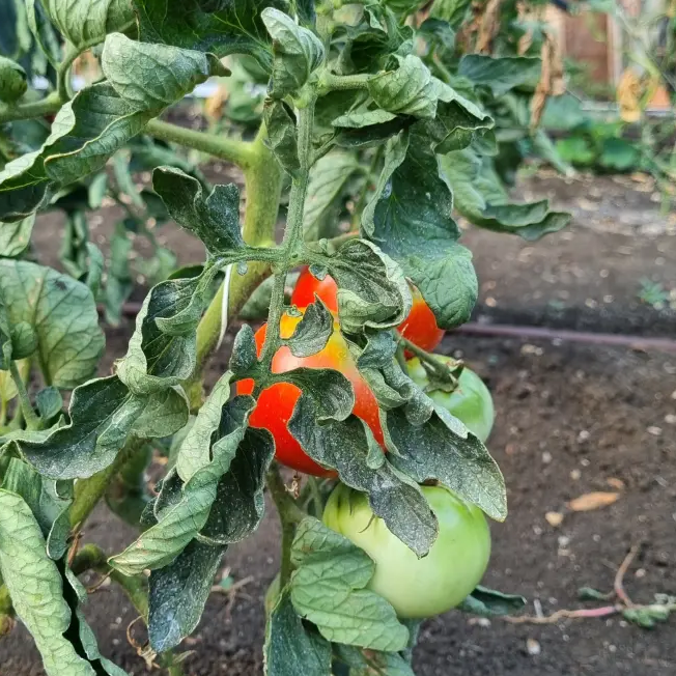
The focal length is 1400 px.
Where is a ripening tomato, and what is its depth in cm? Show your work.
Position in the image: (289, 394)
Opposite edges: (293, 468), (301, 314)
Apparent size = √((301 - 293)² + (468 - 314)²) = 154 px
Real size ≈ 6.0 cm
Depth = focal length · real size / apparent size = 1400 · 6.0 / 154 = 54.5 cm
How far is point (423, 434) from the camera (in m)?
0.522
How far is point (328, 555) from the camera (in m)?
0.574
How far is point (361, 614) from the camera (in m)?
0.558
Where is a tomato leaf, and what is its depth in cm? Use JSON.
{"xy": [84, 659], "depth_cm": 50.6}
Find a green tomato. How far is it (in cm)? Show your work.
Position in the image: (405, 565)
Opposite edges: (324, 515), (481, 575)
Apparent size = √((481 - 324)² + (575 - 515)²) = 168 px
Real size ≈ 7.0 cm
Depth = focal length · real size / apparent size = 1400 · 7.0 / 168 = 58.3 cm
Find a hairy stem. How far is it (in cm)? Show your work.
Position in the image: (255, 235)
Opposite edges: (200, 370), (263, 133)
Apparent size = √((263 - 200)² + (370 - 133)²) = 245 px
Real size ≈ 11.0 cm
Depth = focal length · real size / apparent size = 1400 · 11.0 / 245 = 62.9 cm
